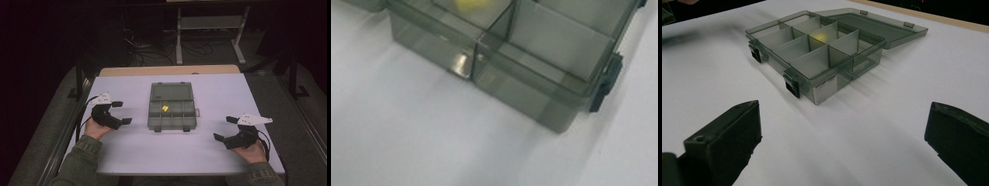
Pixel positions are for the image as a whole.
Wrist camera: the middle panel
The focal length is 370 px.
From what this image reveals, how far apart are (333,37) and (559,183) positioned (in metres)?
0.17

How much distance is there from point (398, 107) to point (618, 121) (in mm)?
136

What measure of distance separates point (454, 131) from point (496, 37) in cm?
7.5

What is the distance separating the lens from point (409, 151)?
0.661ft

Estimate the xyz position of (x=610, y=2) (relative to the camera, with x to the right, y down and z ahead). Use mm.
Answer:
(79, -62, 251)

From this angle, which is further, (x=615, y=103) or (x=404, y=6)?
(x=615, y=103)

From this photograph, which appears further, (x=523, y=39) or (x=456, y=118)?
(x=523, y=39)

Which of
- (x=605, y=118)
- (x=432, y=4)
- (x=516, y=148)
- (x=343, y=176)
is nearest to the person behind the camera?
(x=343, y=176)

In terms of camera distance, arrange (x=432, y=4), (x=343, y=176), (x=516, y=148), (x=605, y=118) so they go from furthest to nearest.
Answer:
(x=432, y=4) → (x=605, y=118) → (x=516, y=148) → (x=343, y=176)

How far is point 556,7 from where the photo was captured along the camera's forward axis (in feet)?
0.90

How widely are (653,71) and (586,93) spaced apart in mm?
99

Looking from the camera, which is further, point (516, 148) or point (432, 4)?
point (432, 4)

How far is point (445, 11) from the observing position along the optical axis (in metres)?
0.26

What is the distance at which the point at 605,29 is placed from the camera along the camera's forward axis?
0.27 metres

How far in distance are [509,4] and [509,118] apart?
0.227ft

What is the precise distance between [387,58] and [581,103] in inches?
4.96

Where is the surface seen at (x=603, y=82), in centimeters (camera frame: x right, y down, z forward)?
(6.1, -0.6, 21.0)

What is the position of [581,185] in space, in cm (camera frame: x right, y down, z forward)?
(4.7, 5.0, 20.9)

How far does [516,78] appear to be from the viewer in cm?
19.7

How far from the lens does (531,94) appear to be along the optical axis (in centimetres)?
21.1

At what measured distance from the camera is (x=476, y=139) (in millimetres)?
213

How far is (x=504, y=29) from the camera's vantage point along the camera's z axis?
24.1 centimetres

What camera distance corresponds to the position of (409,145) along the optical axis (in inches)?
8.03
